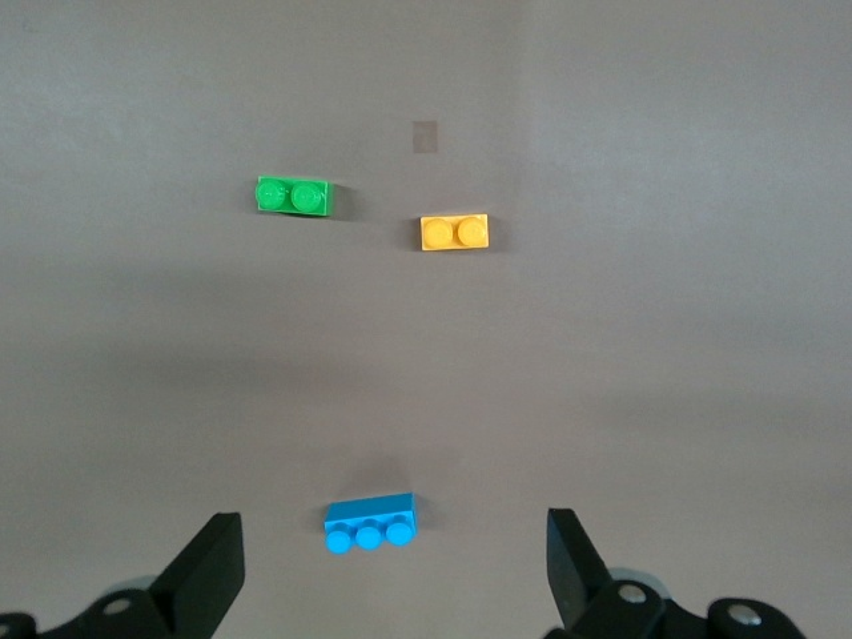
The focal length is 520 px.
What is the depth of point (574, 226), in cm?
52.0
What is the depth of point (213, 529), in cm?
14.8
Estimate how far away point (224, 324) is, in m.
0.534
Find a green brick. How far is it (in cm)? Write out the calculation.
Location: (294, 196)
Edge pixels: (255, 191), (334, 200)
Size in pixels = sqrt((334 - 255)^2 + (200 - 191)^2) = 80 px
True size: about 7.0 cm
Depth = focal length * true size / size in pixels = 520 * 7.0 / 80 = 45.5 cm
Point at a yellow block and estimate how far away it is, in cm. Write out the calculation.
Location: (442, 232)
Edge pixels: (422, 233), (487, 230)
Size in pixels = sqrt((487 - 422)^2 + (233 - 230)^2) = 65 px
True size: about 6.0 cm
Depth = focal length * true size / size in pixels = 520 * 6.0 / 65 = 48.0 cm
